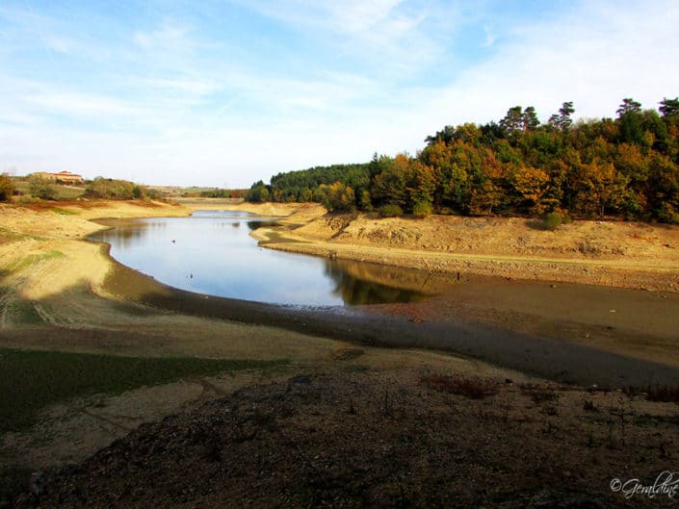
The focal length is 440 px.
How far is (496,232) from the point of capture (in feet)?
122

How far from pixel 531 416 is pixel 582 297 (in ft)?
55.7

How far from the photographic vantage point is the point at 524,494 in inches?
194

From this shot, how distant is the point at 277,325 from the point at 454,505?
13.2 metres

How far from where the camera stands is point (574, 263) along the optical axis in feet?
96.0

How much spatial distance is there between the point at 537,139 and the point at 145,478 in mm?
48924

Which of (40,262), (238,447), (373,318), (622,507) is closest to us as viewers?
(622,507)

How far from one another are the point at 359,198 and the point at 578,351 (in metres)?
40.9

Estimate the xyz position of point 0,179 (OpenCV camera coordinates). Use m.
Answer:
(-45.13, -10.00, 58.56)

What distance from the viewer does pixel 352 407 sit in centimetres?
831

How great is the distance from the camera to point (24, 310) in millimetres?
17078

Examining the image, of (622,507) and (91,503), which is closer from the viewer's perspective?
(622,507)

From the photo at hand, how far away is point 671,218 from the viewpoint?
31844 mm

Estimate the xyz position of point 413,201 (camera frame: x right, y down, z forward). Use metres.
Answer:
(7.69, -5.49, 45.59)

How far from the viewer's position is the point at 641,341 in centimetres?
1559

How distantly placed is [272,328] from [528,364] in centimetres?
903

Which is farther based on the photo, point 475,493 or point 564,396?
point 564,396

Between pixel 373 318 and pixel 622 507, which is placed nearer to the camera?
pixel 622 507

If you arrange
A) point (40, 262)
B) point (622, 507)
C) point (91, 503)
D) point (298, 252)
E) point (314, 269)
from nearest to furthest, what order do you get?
point (622, 507)
point (91, 503)
point (40, 262)
point (314, 269)
point (298, 252)

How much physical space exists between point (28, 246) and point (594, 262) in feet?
129

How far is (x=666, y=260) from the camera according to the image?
2845cm

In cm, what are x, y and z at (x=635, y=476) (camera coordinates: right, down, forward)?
(365, 275, 543)

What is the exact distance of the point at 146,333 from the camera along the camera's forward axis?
14938mm
